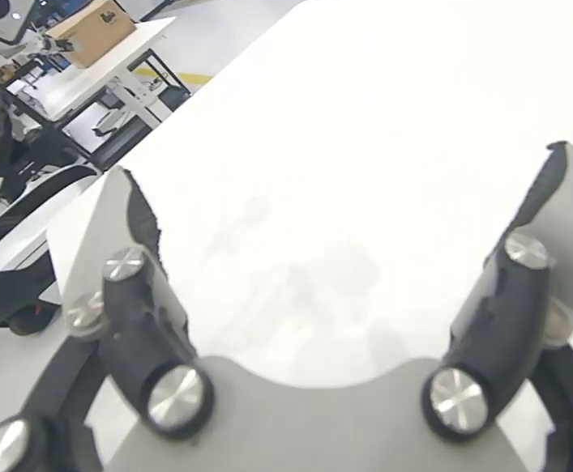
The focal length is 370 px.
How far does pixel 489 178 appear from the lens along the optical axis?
224 millimetres

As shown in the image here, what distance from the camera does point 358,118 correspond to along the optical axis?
0.336m

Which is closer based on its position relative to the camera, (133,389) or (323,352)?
(133,389)

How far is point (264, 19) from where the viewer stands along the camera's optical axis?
2.612m

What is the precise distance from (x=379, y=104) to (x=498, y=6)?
169 mm

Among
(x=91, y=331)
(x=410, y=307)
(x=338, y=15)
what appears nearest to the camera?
(x=91, y=331)

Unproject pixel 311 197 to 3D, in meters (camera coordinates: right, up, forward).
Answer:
(0.024, 0.036, 0.320)

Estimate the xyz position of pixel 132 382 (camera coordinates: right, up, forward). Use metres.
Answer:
(-0.025, -0.023, 0.076)

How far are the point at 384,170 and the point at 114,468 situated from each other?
0.845ft

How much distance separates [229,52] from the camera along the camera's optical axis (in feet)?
8.618

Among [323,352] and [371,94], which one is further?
[371,94]

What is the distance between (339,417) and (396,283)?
0.592 feet

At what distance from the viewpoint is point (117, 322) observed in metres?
0.081

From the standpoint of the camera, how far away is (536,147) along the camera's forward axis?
21.1 centimetres

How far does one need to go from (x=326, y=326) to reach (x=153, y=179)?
344 mm

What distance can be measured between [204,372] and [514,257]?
62 millimetres

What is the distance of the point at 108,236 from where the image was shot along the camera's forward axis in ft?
0.323

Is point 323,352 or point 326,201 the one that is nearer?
point 323,352

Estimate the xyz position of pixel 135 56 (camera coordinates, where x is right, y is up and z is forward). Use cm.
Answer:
(-61.5, 74.3, 146.2)

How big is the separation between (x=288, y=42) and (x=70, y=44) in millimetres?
1495

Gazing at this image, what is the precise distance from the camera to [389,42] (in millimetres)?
375

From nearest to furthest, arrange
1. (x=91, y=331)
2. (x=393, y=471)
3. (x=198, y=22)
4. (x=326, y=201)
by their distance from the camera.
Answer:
1. (x=393, y=471)
2. (x=91, y=331)
3. (x=326, y=201)
4. (x=198, y=22)

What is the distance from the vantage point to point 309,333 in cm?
25.9
